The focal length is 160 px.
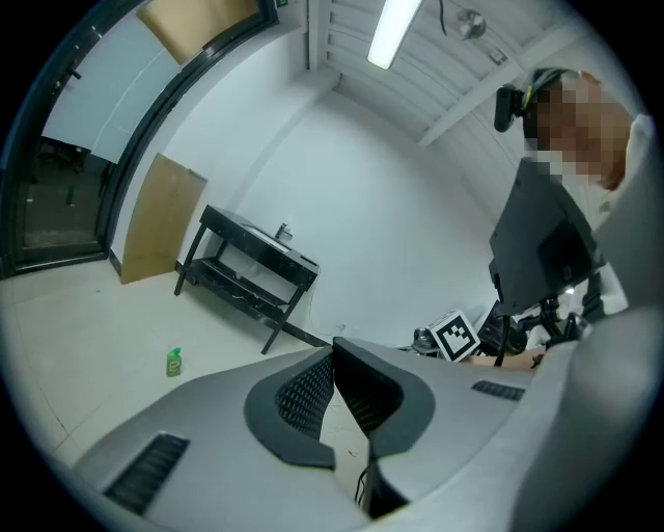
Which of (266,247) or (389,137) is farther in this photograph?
(389,137)

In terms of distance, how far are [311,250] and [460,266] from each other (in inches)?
73.06

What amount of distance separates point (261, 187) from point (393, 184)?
1.352 metres

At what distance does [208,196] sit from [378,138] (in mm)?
1830

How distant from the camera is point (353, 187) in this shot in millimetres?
1466

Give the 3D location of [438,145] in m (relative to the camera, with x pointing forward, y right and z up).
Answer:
(1.426, 1.268, 1.437)

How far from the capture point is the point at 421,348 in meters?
0.217

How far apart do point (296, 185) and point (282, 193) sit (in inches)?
6.10

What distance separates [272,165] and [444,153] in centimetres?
203.0

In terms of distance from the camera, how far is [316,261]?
5.027 ft

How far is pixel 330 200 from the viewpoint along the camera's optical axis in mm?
1466

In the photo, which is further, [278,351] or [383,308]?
[383,308]

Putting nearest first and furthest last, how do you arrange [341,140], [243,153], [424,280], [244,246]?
[244,246] < [243,153] < [341,140] < [424,280]

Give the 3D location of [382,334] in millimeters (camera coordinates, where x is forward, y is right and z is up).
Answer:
(1711, 568, -825)

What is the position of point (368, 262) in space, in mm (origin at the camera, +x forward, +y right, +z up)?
(1578, 356, 17)

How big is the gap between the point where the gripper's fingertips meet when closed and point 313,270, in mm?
996

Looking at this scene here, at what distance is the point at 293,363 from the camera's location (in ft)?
0.249

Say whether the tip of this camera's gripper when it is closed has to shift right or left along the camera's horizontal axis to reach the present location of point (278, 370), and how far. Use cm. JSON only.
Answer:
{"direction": "left", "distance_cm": 3.6}

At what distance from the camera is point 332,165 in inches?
55.92

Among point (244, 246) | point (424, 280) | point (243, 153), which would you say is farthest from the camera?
point (424, 280)

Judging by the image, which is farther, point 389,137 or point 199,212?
point 389,137

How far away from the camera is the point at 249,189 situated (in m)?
1.378

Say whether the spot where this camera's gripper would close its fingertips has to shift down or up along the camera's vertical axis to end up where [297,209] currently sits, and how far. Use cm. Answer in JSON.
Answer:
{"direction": "up", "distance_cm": 58.3}

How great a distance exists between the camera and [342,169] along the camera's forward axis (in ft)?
4.704

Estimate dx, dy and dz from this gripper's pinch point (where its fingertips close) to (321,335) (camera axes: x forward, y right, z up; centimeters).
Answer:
(153.0, -15.0, -73.3)

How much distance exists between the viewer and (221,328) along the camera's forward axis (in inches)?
42.63

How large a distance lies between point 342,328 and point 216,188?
1.902m
